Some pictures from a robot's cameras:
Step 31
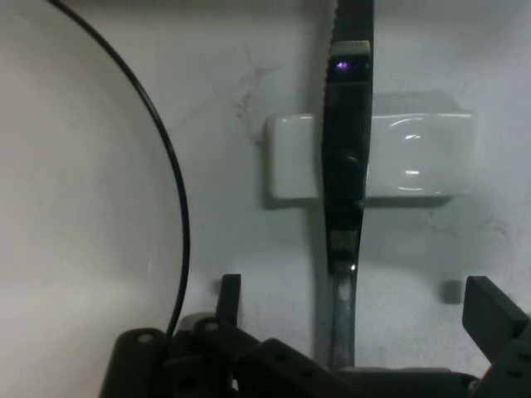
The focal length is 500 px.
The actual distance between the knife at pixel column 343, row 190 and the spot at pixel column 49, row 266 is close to 117 mm.
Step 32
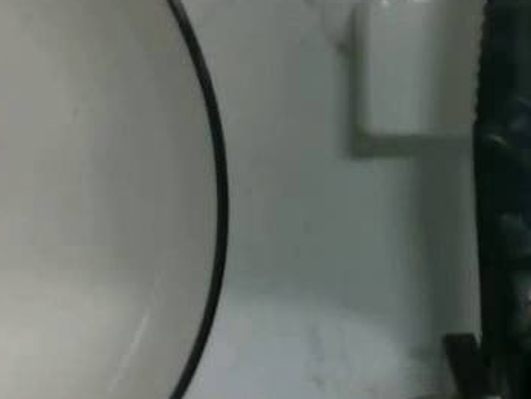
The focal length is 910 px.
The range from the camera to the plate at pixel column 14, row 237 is 219 mm.
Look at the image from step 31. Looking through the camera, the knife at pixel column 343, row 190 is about 177 mm away.
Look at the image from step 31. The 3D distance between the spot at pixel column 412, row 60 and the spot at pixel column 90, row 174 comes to 128 mm.
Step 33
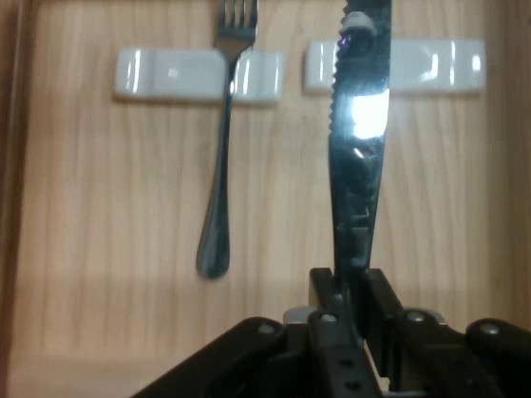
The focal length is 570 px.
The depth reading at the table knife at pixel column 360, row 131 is 172 mm.
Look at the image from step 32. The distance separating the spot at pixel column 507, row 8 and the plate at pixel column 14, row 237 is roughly 123 mm.
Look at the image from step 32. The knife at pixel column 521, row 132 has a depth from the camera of 170 mm.
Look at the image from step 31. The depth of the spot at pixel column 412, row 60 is 188 mm.
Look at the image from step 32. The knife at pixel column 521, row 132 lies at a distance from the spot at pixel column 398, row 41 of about 39 mm.
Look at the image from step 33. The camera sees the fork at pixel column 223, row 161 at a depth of 390 mm.
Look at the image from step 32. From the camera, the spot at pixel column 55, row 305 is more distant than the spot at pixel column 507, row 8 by 52 mm.
